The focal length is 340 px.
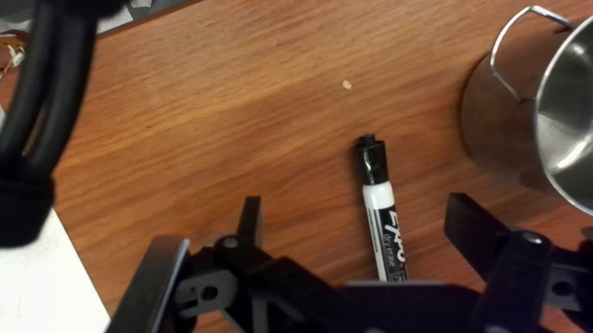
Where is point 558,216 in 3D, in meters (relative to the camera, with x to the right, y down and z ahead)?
(0.168, 0.031, 0.219)

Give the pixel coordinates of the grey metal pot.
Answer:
(502, 125)

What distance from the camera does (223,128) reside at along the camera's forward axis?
19.8 cm

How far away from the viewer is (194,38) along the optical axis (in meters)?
0.188

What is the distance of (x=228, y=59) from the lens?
7.52 inches

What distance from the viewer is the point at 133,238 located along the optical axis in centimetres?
20.6

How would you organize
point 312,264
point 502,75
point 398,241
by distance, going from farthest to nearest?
point 312,264 > point 398,241 > point 502,75

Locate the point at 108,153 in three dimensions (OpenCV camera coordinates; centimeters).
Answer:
(-10.9, -0.8, 19.6)

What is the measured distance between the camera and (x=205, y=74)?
0.192 meters

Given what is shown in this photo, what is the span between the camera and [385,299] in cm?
8.7

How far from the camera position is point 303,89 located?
196 mm

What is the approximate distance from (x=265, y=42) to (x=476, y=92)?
118 mm

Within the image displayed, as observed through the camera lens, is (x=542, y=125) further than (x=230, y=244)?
Yes

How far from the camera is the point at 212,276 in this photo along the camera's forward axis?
10.4 centimetres

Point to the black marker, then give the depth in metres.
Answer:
(386, 221), 0.187 metres

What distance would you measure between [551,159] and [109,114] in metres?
0.260

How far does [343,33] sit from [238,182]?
0.106 m

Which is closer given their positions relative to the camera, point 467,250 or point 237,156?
point 467,250

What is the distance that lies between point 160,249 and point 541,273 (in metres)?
0.107
